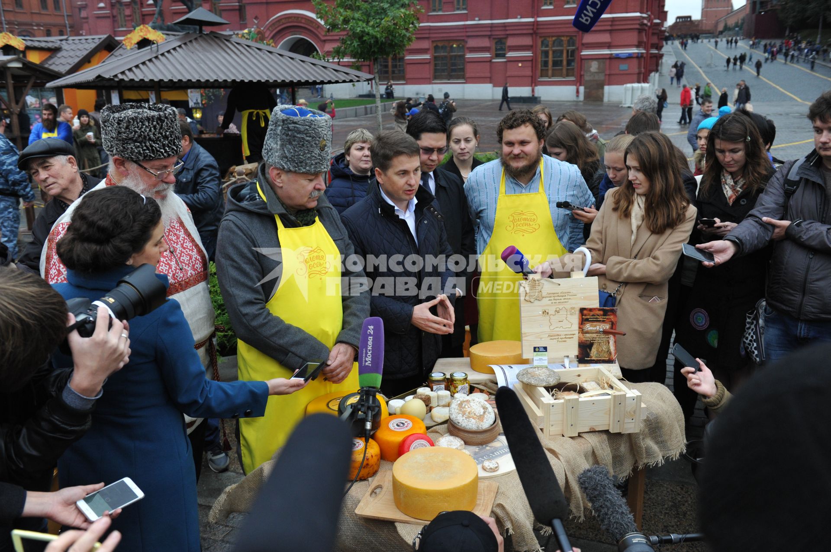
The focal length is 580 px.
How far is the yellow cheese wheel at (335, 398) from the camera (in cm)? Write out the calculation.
Edges: (307, 404), (387, 407)
Physical size: about 35.3 cm
Size in the image = sqrt((387 - 307)^2 + (407 - 404)^2) = 80 px
Depth = focal length * physical size / size in the image = 580 * 35.3 / 80 = 255.9 cm
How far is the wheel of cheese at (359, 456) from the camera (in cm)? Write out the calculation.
Edges: (360, 437), (360, 479)
Physical size: about 17.0 cm
Size in the image = 479 - 437 = 42 px
Depth = focal length * physical size / size in the image = 580 * 17.0 / 42 = 234.8 cm
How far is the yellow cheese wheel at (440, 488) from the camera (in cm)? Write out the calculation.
Edges: (392, 483), (478, 483)
Physical size: about 31.1 cm
Size in the image = 478 - 392 = 86 px
Depth = focal length * physical size / size in the image = 580 * 31.1 / 86 = 209.7 cm
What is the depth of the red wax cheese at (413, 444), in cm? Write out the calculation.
Edges: (398, 452), (432, 441)
Physical size: about 15.2 cm
Size in the image = sqrt((432 - 398)^2 + (452 - 441)^2) = 36 px
Depth = focal length * physical size / size in the image = 580 * 15.2 / 36 = 244.9 cm
